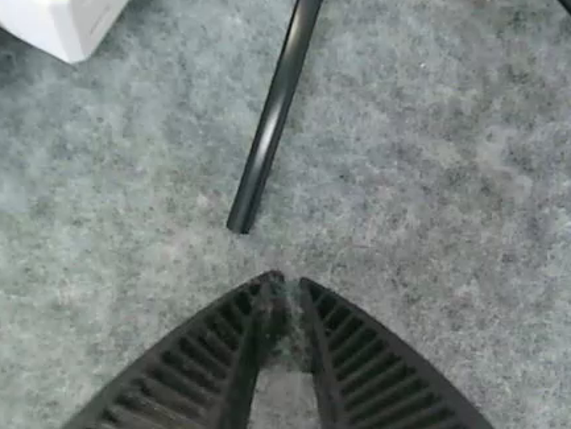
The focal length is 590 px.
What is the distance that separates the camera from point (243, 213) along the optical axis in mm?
129

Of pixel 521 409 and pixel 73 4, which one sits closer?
pixel 73 4

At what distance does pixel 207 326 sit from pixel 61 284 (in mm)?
36

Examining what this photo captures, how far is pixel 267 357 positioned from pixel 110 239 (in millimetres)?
41

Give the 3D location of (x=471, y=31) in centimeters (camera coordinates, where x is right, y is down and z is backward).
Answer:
(4.5, -4.5, -14.1)

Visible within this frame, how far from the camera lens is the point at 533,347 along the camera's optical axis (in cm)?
14.3

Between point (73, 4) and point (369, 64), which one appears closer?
point (73, 4)

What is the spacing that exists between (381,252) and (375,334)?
0.03 m

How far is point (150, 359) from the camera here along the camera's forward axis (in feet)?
0.33

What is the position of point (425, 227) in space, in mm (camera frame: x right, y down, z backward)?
(33, 3, -139)

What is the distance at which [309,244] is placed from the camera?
0.13m

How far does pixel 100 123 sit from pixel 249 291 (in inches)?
1.85

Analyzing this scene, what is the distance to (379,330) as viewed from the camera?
0.11m

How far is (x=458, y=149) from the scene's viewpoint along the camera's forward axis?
14.0 centimetres

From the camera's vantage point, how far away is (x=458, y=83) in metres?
0.14

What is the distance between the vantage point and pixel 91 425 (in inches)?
3.46

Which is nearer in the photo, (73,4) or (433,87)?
(73,4)

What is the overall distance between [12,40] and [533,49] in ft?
0.39

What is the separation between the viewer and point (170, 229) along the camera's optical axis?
0.13 meters

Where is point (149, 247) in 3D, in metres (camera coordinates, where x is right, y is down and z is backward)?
(-0.029, 0.007, -0.129)
